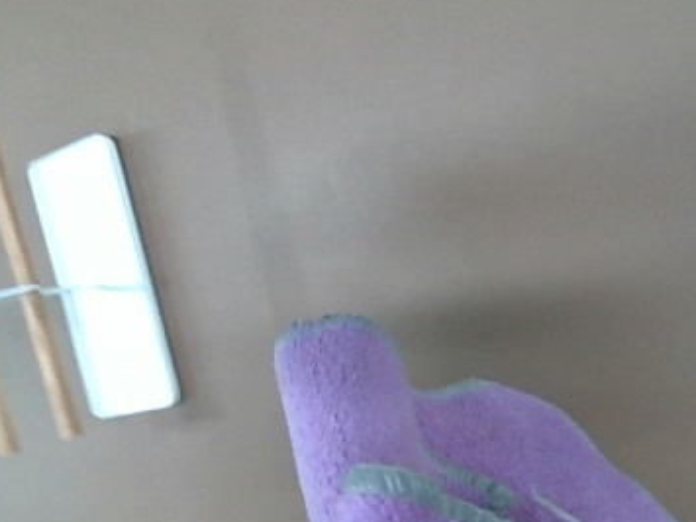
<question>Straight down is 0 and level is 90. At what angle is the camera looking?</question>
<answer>31 degrees</answer>
